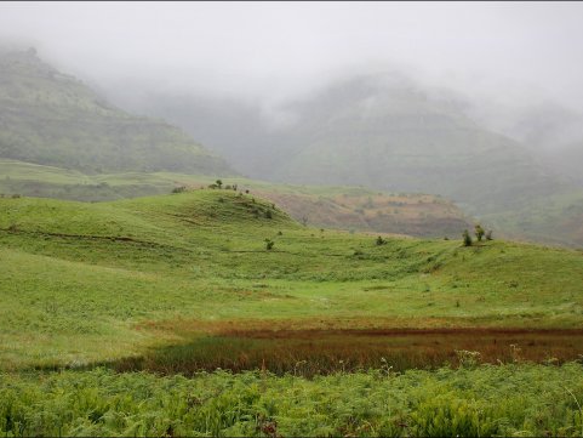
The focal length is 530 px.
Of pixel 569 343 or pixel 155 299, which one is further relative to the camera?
pixel 155 299

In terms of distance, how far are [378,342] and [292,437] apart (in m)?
24.3

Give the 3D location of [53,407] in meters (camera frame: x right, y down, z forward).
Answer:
(-3.75, 2.97, 8.11)

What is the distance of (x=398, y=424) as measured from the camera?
24.7 ft

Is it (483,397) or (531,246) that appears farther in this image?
(531,246)

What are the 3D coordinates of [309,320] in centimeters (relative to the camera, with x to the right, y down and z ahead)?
(160, 914, 4723)

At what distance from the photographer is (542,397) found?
36.8 ft

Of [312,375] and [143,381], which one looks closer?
[143,381]

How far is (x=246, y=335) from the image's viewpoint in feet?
120

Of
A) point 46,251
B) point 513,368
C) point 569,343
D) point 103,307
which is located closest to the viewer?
point 513,368

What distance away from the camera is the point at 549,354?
24.9 m

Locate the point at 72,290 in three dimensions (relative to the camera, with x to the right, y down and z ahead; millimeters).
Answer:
(-22122, 7222, 51891)

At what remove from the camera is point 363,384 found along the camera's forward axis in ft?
52.5

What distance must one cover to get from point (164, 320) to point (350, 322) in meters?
16.3

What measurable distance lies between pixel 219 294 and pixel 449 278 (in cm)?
3088

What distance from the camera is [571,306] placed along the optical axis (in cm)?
5137

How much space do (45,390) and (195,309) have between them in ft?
121

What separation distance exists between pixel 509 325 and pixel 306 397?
38.8m

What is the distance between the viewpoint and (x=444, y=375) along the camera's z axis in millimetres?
17903

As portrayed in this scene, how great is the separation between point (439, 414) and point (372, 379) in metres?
10.1

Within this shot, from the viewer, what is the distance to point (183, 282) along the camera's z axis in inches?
2677

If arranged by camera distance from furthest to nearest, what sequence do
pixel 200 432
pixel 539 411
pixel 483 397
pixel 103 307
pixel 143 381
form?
pixel 103 307 → pixel 143 381 → pixel 483 397 → pixel 539 411 → pixel 200 432

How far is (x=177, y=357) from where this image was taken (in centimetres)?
2505
